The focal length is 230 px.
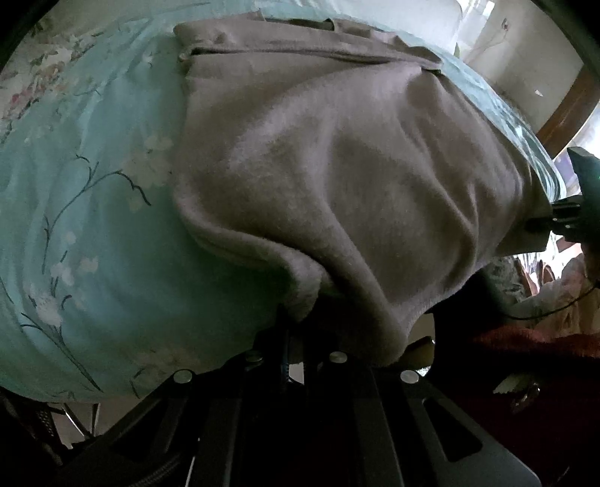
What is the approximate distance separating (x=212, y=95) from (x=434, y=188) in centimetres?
20.3

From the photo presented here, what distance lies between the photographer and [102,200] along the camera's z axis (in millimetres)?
113

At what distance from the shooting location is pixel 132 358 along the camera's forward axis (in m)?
0.106

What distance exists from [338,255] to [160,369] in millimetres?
125

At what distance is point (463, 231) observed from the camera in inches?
6.26

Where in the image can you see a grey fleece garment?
[330,157]

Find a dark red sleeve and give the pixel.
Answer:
(533, 352)

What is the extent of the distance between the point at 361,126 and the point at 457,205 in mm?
111

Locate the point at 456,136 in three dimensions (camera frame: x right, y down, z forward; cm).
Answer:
(19.0, -13.5, 20.0)

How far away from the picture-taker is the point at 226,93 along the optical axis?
0.161 metres

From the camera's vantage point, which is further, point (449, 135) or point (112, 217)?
point (449, 135)

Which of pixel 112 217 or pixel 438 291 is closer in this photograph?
pixel 112 217

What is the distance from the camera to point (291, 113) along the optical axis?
13.5 cm

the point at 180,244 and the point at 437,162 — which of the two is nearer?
the point at 180,244

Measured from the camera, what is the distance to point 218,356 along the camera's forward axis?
121 mm

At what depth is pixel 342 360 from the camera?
75 mm

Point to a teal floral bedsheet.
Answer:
(83, 232)

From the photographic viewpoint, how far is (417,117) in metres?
0.201

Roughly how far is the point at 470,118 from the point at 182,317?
40.6 centimetres

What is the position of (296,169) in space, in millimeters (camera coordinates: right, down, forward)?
(1, -44, 119)
